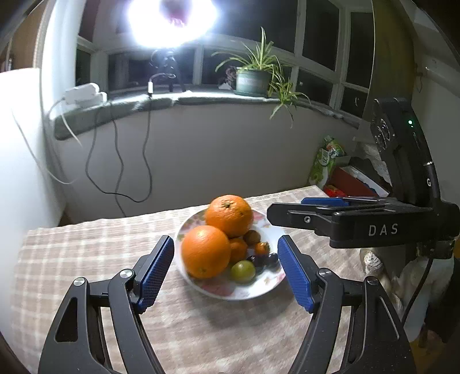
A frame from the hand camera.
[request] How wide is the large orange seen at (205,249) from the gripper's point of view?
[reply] 6.0cm.
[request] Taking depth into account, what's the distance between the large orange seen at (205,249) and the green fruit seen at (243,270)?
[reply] 6.4cm.
